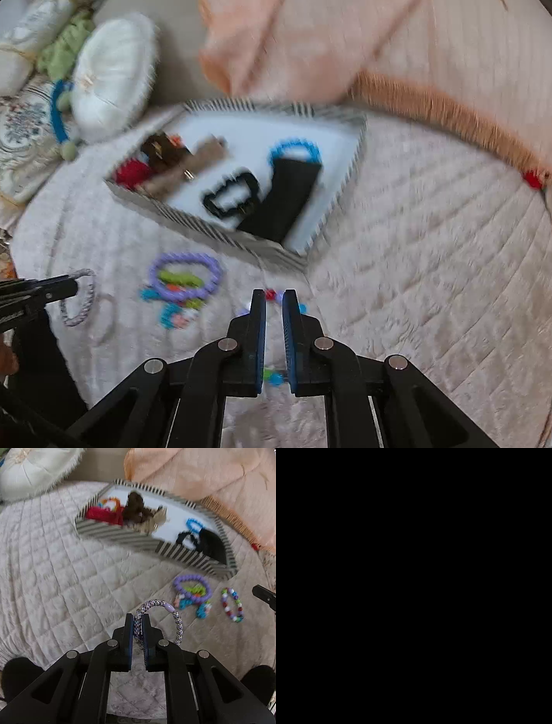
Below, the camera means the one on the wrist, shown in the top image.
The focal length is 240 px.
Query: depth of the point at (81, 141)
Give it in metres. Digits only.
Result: 0.553
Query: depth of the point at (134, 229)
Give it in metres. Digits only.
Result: 0.269
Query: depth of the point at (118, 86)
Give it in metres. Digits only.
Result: 0.397
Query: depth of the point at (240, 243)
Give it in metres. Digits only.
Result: 0.216
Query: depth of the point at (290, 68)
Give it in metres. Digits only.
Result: 0.357
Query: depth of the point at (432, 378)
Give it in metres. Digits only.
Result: 0.128
